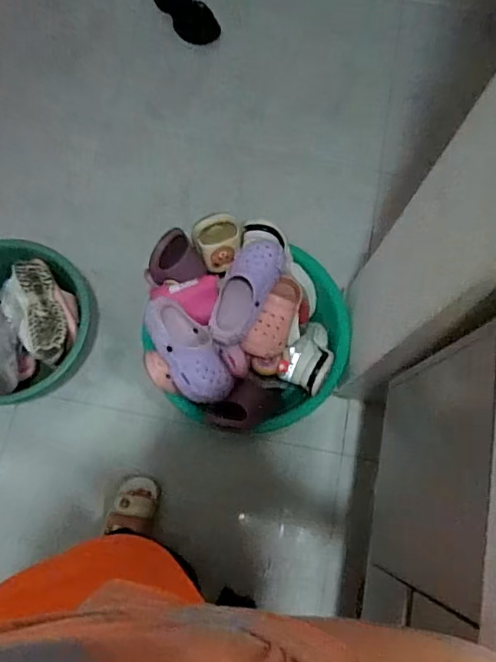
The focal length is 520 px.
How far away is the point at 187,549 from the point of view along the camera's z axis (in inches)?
50.58

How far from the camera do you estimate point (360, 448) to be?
50.78 inches

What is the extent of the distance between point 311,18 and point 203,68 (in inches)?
15.25

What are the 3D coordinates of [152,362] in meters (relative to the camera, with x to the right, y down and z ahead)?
(-0.204, 0.066, 1.117)

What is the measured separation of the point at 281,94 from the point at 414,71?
16.54 inches

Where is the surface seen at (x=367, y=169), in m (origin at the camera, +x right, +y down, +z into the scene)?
(0.360, -0.488, 1.579)

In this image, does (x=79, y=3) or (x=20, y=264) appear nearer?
(x=20, y=264)

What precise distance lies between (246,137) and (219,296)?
0.754 metres

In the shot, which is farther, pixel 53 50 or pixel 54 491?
pixel 53 50

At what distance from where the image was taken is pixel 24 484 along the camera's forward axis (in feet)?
4.687

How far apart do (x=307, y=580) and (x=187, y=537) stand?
304mm

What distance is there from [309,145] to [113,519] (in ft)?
4.010

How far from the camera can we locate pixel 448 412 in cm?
89.7

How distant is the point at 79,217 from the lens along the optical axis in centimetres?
169.2

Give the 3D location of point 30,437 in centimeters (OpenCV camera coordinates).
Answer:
(-59.5, 29.0, 143.0)

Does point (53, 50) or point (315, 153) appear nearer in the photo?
point (315, 153)

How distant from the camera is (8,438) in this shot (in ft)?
4.636

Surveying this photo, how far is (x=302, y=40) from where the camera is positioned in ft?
5.545

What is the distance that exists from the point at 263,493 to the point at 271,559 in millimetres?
154

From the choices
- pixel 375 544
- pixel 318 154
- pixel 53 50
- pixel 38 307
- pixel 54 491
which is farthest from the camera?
pixel 53 50

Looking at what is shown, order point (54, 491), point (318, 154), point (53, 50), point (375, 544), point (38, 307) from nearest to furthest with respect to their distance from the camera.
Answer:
point (375, 544) → point (38, 307) → point (54, 491) → point (318, 154) → point (53, 50)

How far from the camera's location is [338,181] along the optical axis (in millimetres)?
1605

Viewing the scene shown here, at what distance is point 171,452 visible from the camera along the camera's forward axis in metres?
1.349
